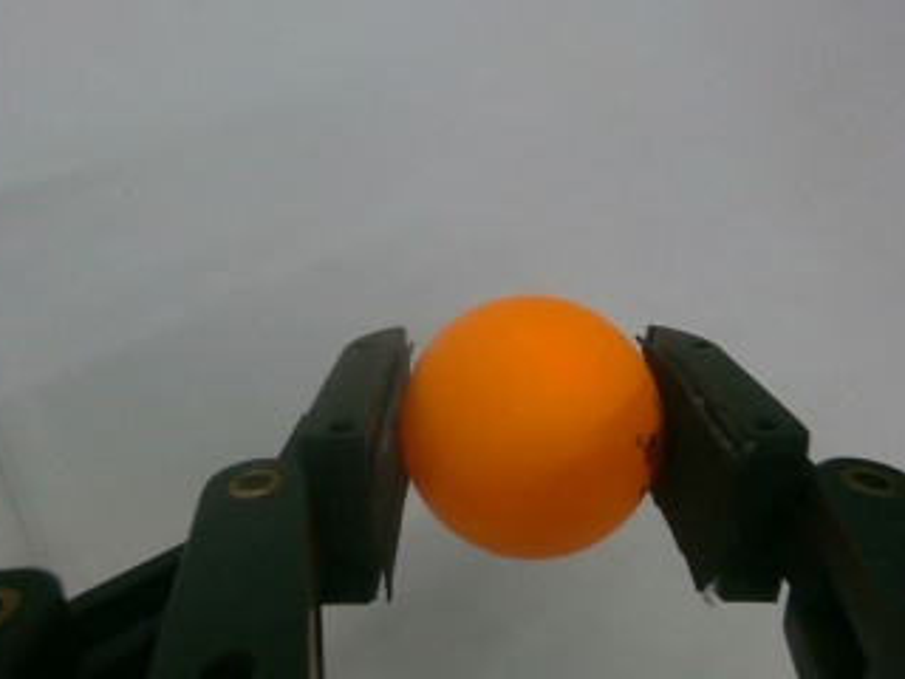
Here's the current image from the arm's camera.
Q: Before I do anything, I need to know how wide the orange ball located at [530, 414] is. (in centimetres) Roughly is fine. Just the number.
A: 4
